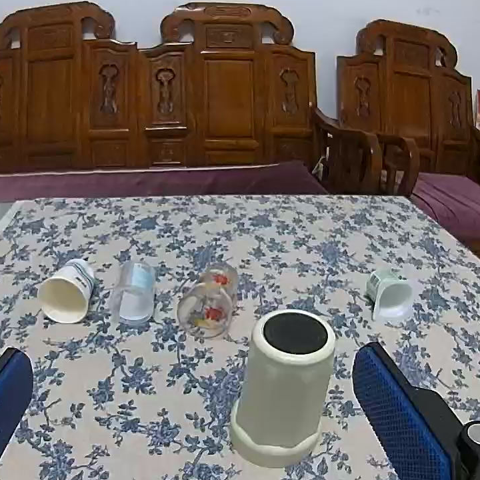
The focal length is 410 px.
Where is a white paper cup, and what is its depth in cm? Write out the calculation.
Position in the image: (67, 292)
Edge pixels: (54, 274), (86, 312)
Apparent size = √((86 − 54)² + (312 − 274)²) = 50 px
Actual size ≈ 6.7 cm
Depth = focal length × actual size / apparent size = 410 × 6.7 / 50 = 54.9 cm
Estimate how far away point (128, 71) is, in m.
1.507
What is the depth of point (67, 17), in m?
1.429
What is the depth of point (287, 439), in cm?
32.5
